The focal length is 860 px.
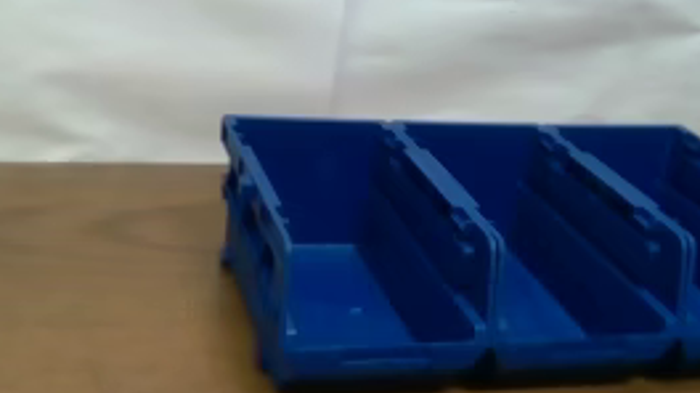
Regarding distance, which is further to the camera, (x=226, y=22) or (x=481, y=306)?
(x=226, y=22)

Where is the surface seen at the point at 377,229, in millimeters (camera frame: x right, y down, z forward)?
(15, 20, 500)

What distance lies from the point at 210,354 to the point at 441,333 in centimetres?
11.3

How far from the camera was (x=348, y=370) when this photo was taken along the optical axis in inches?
14.84

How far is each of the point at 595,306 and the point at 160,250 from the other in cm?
24.4

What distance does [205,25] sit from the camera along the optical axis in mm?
577

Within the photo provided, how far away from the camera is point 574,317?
48.9 cm

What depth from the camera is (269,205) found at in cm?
38.7

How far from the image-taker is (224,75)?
1.954ft

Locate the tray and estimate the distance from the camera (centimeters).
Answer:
[528,242], 53.6 centimeters

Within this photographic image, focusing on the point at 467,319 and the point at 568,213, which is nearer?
the point at 467,319

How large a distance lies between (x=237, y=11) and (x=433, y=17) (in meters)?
0.14

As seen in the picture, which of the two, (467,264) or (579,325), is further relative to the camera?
(579,325)

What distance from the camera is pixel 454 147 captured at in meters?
0.53

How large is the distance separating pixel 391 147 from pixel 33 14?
0.809 ft

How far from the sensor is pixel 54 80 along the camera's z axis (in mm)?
562

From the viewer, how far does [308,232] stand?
51.8 centimetres

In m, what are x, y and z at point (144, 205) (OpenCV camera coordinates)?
(-0.133, 0.006, 0.549)
